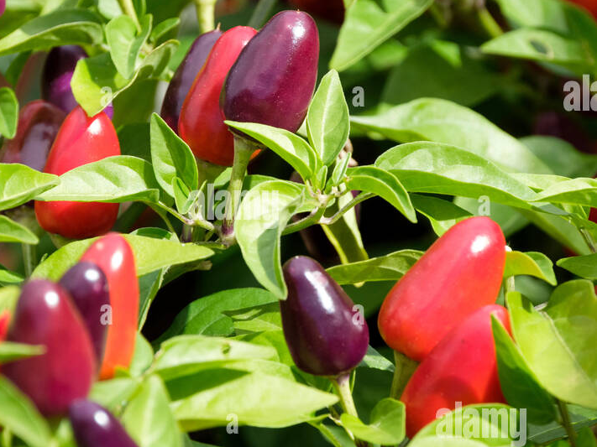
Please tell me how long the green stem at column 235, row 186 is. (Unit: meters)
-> 0.020 meters.
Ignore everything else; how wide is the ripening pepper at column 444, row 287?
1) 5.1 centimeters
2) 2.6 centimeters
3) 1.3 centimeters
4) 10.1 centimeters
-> 3)
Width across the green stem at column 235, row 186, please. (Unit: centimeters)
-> 0.3 centimeters.
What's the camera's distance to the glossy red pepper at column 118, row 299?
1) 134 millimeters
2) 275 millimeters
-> 2)
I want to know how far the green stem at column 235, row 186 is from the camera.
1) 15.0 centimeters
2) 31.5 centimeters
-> 2)
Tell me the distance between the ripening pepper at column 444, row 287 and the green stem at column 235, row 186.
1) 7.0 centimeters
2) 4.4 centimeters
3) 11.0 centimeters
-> 2)
